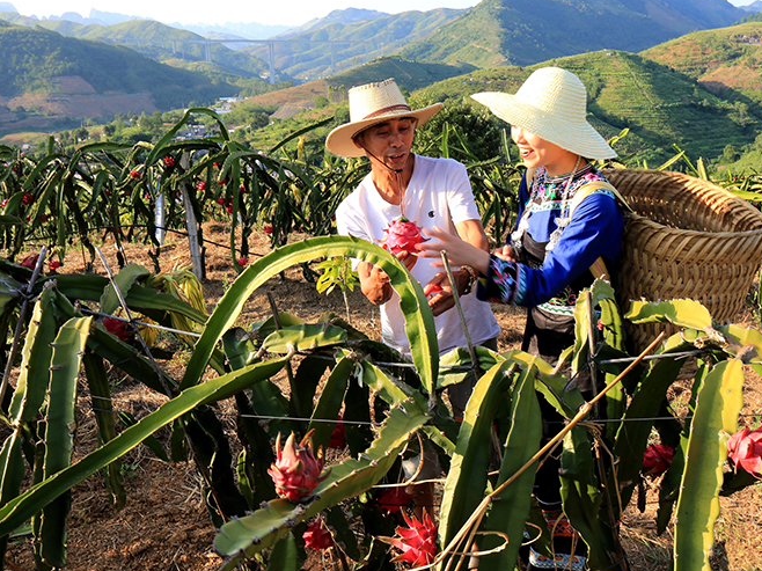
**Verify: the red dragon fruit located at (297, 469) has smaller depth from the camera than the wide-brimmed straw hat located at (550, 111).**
Yes.

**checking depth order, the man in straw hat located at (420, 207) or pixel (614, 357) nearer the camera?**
Comparing how far the man in straw hat located at (420, 207) and pixel (614, 357) are from the camera, the nearer is pixel (614, 357).

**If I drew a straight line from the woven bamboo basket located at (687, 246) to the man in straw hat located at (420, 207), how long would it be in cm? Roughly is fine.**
distance from the woven bamboo basket located at (687, 246) to the man in straw hat located at (420, 207) is roughly 94 cm

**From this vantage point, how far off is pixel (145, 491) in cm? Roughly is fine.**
In camera coordinates, pixel (145, 491) has a depth of 306 cm.

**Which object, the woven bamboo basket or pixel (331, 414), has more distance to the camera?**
Given the woven bamboo basket and pixel (331, 414), the farther one from the lens is the woven bamboo basket.

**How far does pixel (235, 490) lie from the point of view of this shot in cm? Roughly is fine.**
The distance from the camera to pixel (235, 490) is 179 cm.

